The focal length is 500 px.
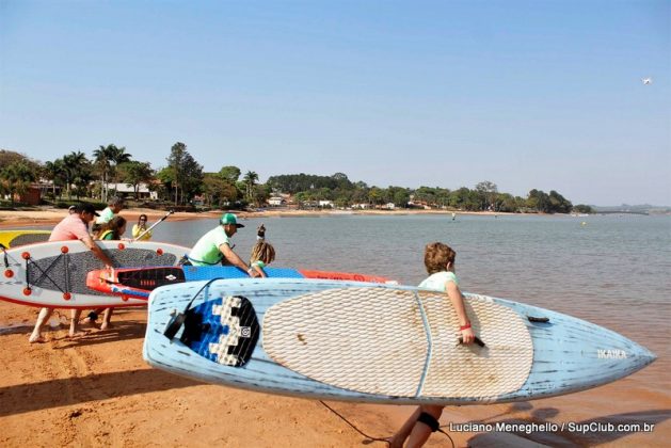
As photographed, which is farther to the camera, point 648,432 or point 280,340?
point 648,432

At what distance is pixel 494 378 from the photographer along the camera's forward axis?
3768 millimetres

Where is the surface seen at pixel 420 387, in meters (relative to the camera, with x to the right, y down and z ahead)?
(0.61, 1.17, 3.57)

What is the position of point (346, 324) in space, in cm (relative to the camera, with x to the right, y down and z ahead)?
(8, 71, 353)

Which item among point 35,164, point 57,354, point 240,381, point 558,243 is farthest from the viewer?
point 35,164

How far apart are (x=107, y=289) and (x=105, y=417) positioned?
3059 millimetres

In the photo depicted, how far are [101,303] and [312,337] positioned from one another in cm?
492

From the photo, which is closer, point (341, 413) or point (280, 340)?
point (280, 340)

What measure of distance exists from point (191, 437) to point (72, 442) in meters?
0.87

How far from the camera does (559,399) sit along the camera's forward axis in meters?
5.31

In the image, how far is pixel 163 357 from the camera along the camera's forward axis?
10.8ft

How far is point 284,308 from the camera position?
3.47 metres

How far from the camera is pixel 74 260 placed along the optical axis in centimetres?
715

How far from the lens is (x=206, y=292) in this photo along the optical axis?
343 cm

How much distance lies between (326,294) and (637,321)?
7815mm

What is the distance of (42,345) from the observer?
620 centimetres

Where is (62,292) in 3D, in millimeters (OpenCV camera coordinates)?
(-3823, 963, 6984)

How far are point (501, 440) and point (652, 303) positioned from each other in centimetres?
848

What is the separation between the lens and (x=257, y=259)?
5.80 meters

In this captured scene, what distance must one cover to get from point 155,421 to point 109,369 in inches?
61.3

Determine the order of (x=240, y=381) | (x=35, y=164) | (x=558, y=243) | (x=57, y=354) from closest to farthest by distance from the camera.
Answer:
(x=240, y=381)
(x=57, y=354)
(x=558, y=243)
(x=35, y=164)

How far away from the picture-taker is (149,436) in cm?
389

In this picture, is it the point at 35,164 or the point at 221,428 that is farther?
the point at 35,164
